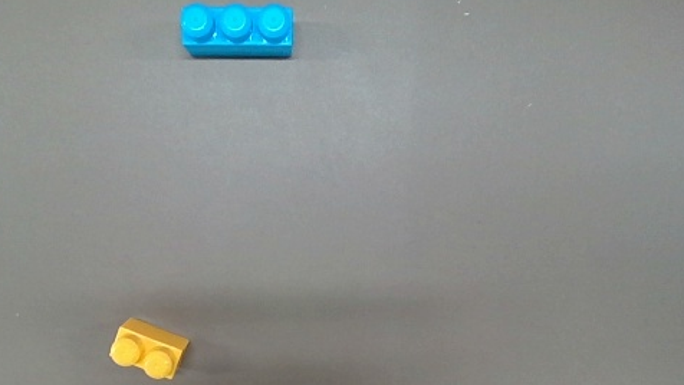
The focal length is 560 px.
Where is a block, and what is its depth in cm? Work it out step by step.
Location: (236, 30)
Endpoints: (181, 30), (292, 30)
Apparent size = 292 - 181 = 111 px
True size: about 9.2 cm
Depth = focal length * true size / apparent size = 560 * 9.2 / 111 = 46.4 cm
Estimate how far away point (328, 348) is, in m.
0.55
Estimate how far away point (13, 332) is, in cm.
54.9
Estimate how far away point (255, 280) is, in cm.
54.1
